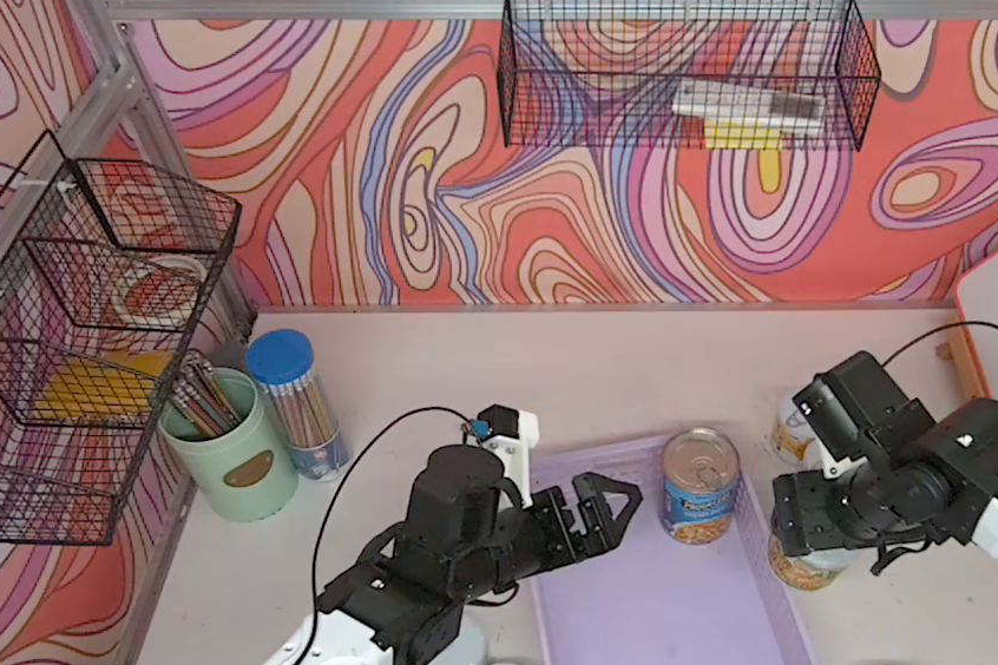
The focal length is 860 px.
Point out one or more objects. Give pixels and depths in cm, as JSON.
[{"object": "green pencil cup", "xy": [218, 427], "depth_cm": 93.8}, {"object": "blue lid pencil tube", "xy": [283, 363], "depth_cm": 90.6}]
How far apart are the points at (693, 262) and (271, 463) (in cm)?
61.0
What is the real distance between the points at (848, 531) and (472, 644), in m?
0.401
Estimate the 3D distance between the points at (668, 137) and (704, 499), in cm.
46.0
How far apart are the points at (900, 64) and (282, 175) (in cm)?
76.2
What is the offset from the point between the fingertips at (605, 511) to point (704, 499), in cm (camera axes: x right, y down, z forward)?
10.4, 0.3, 11.0
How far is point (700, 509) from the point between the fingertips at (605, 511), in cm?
15.7
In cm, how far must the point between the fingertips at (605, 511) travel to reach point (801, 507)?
19.3
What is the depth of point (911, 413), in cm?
59.7
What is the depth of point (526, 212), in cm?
114.2
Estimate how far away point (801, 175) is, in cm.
110.9
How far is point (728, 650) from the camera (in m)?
0.907
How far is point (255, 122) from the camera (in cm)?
103.4
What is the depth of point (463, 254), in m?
1.197
